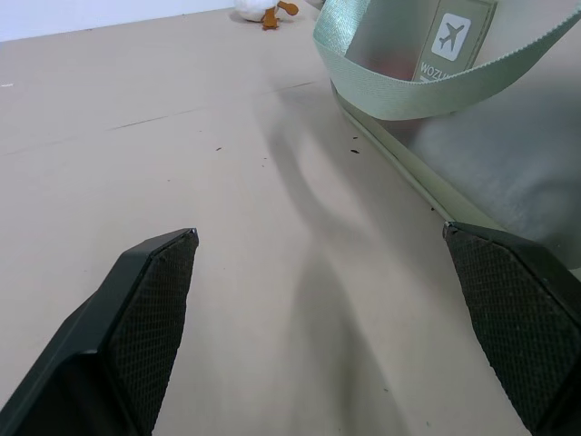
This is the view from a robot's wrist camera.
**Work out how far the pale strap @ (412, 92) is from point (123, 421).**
About 14 cm, straight-line.

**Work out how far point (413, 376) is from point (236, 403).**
About 7 cm, straight-line.

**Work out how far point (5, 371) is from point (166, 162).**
About 15 cm, straight-line.

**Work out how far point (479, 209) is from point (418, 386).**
About 8 cm, straight-line.

